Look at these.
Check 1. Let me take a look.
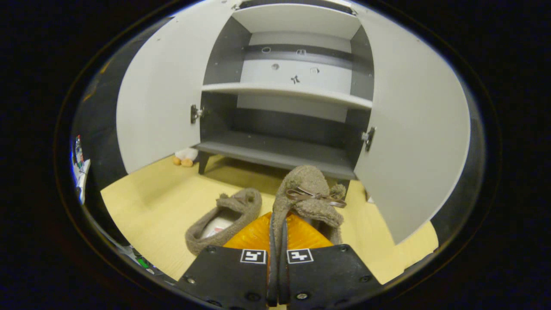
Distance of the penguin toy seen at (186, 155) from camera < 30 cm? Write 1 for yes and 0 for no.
0

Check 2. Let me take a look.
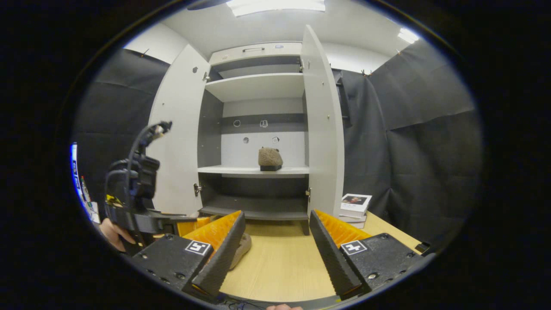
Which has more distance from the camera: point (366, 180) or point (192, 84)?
Point (366, 180)

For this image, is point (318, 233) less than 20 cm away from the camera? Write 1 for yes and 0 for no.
1

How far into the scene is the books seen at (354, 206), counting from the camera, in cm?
52.5 cm

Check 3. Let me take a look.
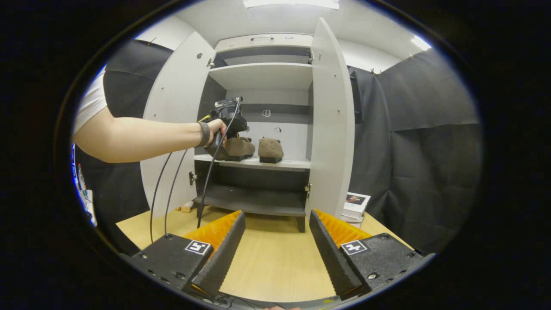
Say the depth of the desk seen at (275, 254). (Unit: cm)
34.4 cm

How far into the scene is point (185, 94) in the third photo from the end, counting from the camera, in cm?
26.4 cm

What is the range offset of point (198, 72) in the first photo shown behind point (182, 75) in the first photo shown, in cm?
4.6 cm

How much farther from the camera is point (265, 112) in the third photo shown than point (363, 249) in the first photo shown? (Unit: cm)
51.4 cm

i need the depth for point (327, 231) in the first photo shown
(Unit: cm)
12.1 cm

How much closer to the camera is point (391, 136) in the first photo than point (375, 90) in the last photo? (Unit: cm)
68.0 cm

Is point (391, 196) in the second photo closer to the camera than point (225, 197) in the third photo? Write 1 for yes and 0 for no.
0

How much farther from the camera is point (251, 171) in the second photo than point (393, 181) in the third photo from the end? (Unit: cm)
31.9 cm

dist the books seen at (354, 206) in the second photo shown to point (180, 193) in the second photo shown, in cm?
72.2 cm

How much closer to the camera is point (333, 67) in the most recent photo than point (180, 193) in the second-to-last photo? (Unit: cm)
17.0 cm

